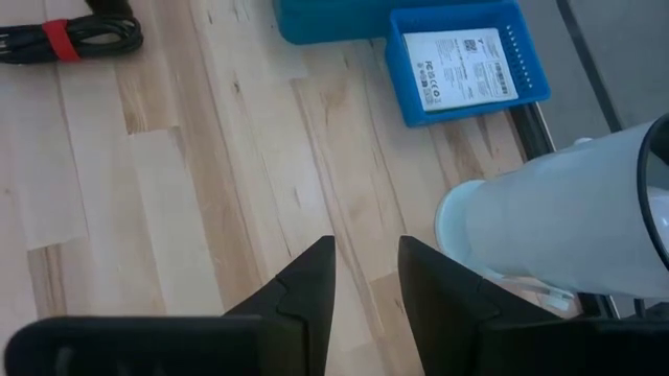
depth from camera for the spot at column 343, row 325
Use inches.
12.4 in.
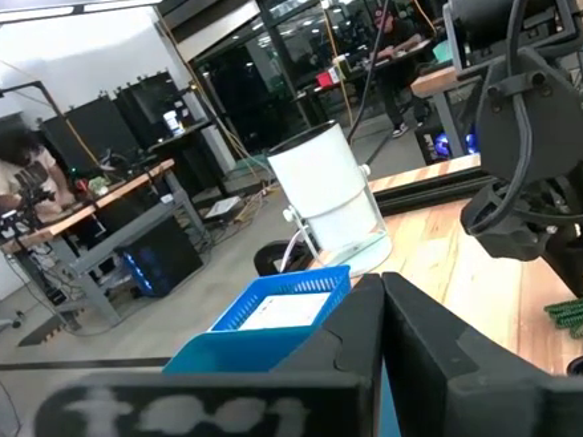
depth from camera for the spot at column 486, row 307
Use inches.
15.6 in.
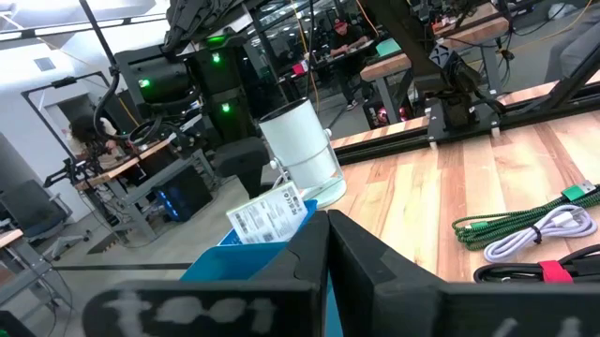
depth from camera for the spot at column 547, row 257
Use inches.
11.6 in.
